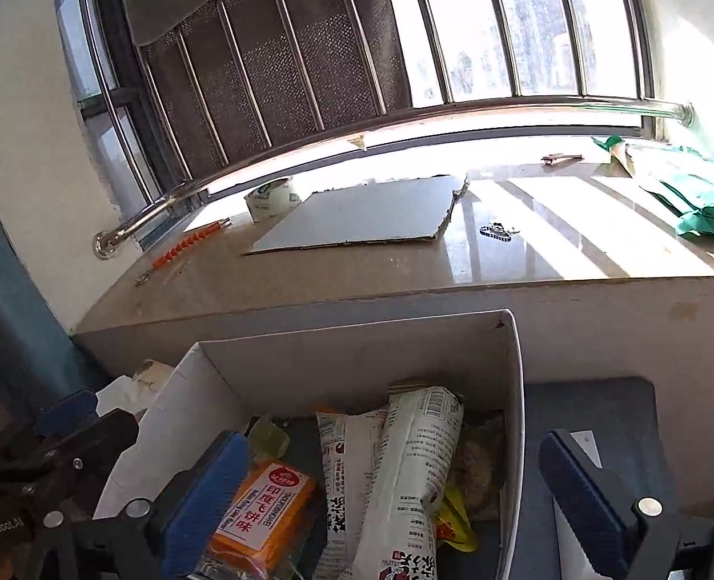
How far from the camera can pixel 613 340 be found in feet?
0.831

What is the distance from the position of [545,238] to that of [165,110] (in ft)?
2.857

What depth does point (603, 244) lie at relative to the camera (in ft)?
0.882

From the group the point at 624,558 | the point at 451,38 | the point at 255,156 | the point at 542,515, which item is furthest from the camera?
the point at 255,156

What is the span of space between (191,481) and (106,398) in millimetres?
387

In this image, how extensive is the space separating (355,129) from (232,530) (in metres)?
0.665

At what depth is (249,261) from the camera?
0.457 m

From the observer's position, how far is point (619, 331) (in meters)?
0.247

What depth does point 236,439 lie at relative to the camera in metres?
0.098

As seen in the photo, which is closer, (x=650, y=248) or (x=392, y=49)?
(x=650, y=248)

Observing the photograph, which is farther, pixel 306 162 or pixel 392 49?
pixel 306 162

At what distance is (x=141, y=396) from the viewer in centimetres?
34.4

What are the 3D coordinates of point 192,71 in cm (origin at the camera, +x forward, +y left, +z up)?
(62.8, 38.5, 50.9)

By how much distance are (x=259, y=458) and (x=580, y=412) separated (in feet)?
1.018

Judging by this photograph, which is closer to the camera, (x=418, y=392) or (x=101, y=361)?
(x=418, y=392)

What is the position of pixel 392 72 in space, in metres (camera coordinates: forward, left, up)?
(0.580, -0.056, 0.421)

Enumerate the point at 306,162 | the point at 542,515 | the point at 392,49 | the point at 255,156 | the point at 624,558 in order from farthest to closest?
the point at 306,162 > the point at 255,156 > the point at 392,49 > the point at 542,515 > the point at 624,558

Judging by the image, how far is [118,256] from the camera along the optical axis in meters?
0.700

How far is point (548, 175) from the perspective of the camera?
1.424ft

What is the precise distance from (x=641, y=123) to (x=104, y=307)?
47.83 inches

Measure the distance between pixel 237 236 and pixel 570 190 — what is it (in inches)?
20.16

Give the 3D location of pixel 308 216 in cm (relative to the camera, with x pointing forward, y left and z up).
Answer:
(52.0, 7.3, 11.1)

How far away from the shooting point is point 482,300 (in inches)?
10.64
